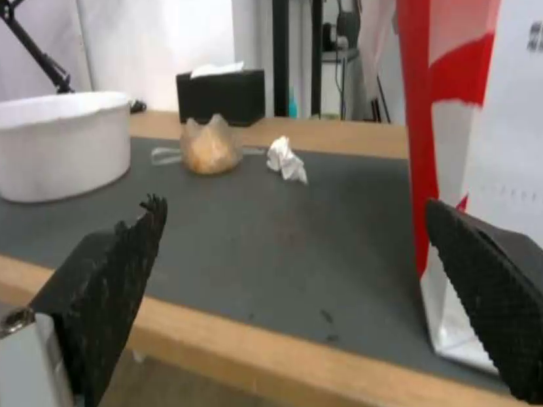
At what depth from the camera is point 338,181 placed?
1.614 ft

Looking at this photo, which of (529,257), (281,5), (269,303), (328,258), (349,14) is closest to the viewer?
(529,257)

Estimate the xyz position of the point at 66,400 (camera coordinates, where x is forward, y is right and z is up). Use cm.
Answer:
(6.8, -4.4, -3.2)

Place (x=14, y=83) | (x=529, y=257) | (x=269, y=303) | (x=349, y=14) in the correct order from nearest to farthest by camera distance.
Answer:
(x=529, y=257)
(x=269, y=303)
(x=14, y=83)
(x=349, y=14)

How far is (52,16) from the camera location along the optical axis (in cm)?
100.9

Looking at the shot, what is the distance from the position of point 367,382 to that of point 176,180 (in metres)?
0.384

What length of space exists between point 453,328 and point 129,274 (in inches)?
8.40

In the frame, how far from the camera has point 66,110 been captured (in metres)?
0.596

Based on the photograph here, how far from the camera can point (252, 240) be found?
364 millimetres

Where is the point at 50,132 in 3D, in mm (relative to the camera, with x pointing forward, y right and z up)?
(421, -293, 70)

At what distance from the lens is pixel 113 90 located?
1.068m

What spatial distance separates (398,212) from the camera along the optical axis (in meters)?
0.408

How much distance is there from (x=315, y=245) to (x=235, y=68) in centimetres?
57.4

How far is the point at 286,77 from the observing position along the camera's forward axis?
1018mm

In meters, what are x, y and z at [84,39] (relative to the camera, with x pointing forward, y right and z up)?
(1.039, -0.610, 0.401)

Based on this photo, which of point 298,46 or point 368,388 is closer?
point 368,388

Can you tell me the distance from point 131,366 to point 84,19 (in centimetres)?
99.8

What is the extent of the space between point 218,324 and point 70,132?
1.063ft

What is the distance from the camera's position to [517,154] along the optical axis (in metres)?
0.181

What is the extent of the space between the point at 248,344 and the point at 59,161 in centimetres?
36.2

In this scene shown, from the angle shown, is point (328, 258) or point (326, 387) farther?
point (328, 258)

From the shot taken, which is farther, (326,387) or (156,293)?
(156,293)

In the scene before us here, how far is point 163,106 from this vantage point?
1.015 m
